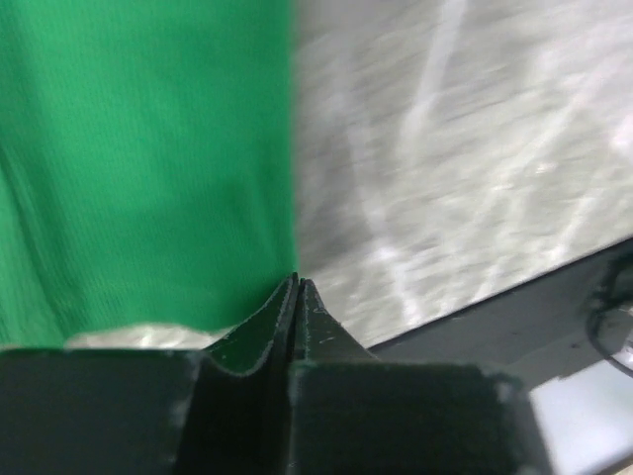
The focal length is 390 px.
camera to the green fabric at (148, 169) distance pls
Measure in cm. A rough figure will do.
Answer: 12 centimetres
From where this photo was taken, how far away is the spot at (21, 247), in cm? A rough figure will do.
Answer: 12 centimetres
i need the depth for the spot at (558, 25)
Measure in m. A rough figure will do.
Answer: 0.15 metres
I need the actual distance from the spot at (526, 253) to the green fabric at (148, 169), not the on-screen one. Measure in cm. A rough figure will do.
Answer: 20 centimetres
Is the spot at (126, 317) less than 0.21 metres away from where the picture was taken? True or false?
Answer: True
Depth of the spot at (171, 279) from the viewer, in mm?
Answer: 146 millimetres
